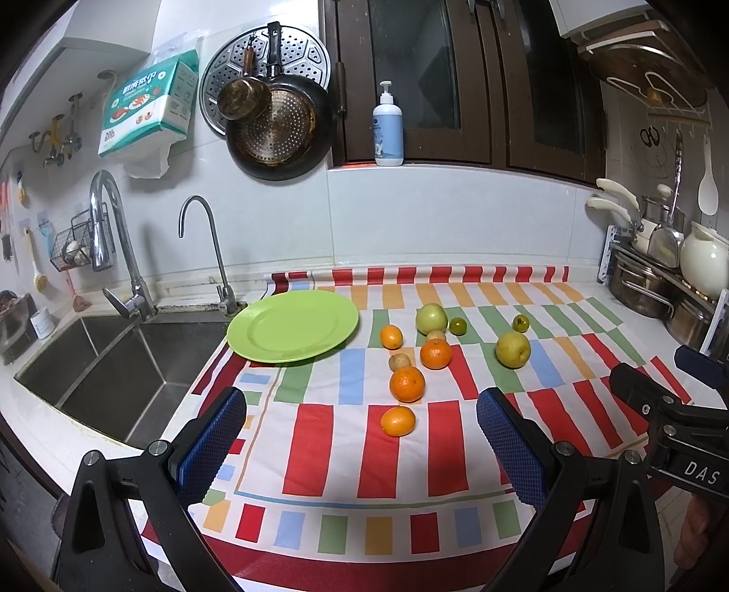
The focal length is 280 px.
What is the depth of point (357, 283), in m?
0.606
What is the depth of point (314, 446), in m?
0.261
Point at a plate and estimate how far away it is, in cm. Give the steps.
Location: (295, 325)
Opposite edges: (227, 342), (357, 310)
Span in the image = √((357 - 227)² + (342 - 310)²) = 134 px
True span ≈ 22.0 cm
Distance from the camera = focal length × true span / span in the image = 280 × 22.0 / 134 = 46.0 cm
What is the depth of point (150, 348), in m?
0.579
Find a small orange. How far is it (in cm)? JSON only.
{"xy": [436, 350], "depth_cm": 34.7}
